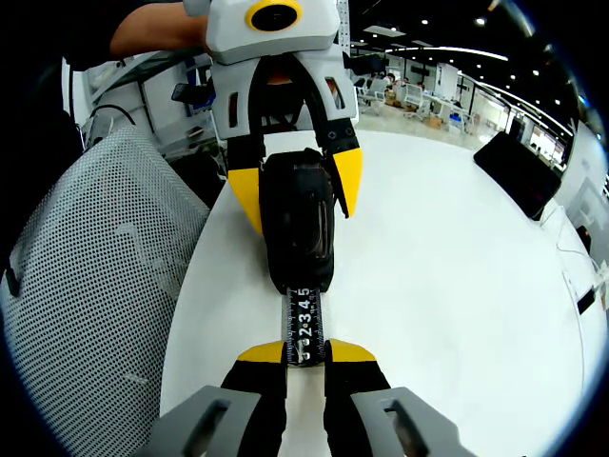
<question>How far back from the lens is the black tape measure? Tell me briefly.</question>
<answer>The camera is separated from the black tape measure by 4.7 inches.</answer>
<question>What's the actual width across the black tape measure? Tell me briefly.</question>
<answer>To grasp the black tape measure, the gripper must open about 0.9 inches.</answer>
